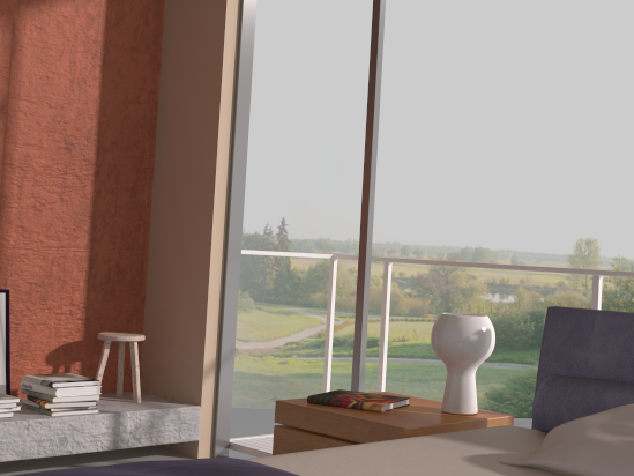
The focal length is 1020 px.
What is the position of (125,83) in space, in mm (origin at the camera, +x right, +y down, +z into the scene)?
(-1044, -843, 5648)

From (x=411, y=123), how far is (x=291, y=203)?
3190 mm

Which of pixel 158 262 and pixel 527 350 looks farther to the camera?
pixel 527 350

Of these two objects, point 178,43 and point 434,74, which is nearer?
point 178,43

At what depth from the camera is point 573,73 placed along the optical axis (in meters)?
22.6

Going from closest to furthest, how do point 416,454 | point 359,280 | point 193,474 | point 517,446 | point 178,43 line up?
point 193,474 → point 416,454 → point 517,446 → point 359,280 → point 178,43

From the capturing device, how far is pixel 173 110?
5676 millimetres

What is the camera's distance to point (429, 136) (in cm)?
2247

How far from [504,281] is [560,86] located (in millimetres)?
4565

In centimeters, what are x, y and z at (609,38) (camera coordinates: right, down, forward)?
(660, -450, 2268)

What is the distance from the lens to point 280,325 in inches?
877

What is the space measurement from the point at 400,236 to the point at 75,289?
17.2 meters

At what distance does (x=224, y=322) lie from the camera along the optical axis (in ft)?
17.7

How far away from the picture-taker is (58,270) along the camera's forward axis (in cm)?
542

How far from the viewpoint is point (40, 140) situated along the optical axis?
533 cm

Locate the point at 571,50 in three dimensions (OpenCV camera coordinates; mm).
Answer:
(5714, -4221, 22630)

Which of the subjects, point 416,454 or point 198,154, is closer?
point 416,454

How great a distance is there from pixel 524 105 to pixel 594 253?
12.0ft

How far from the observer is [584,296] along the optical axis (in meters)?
22.6

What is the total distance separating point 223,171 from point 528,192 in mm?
17946

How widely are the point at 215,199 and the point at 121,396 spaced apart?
1.17 meters

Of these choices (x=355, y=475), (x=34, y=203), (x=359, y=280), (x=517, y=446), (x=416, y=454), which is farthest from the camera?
(x=34, y=203)

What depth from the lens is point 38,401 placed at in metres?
4.92
